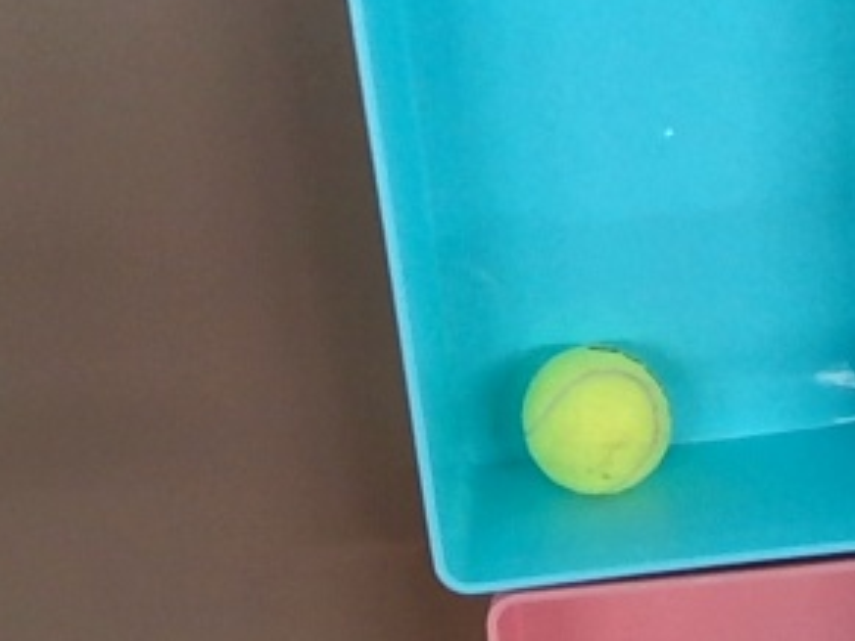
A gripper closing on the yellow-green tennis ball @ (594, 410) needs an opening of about 6.3 centimeters.
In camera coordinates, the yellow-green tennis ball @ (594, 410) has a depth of 49.3 centimeters.
